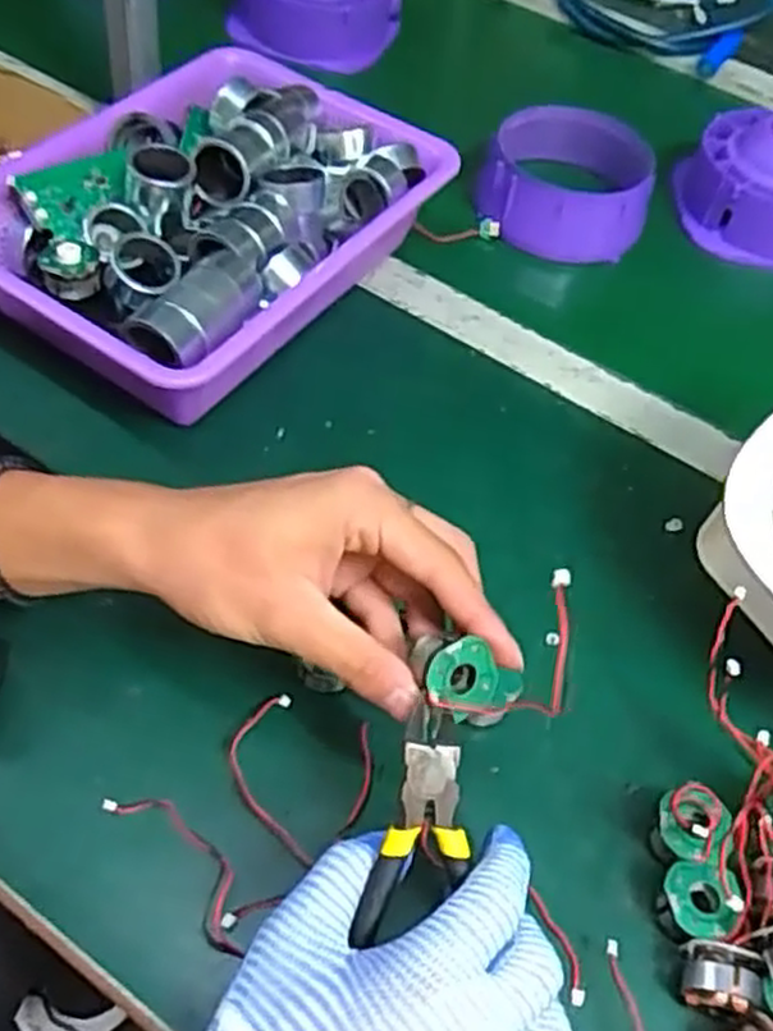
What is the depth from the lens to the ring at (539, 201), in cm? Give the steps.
Edges: (475, 184), (654, 183)
Real size parallel to the image plane ≈ 13.0 cm
Size in pixels = sqrt((654 - 475)^2 + (184 - 183)^2) = 179 px
Focal length ≈ 920 px
Distance = focal length * real size / size in pixels = 920 * 13.0 / 179 = 66.8 cm
